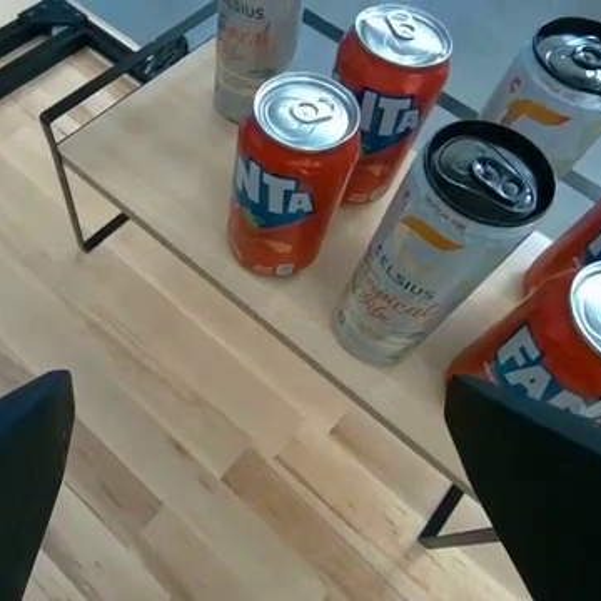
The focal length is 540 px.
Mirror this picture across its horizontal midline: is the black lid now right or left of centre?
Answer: right
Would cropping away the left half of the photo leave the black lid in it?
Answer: yes
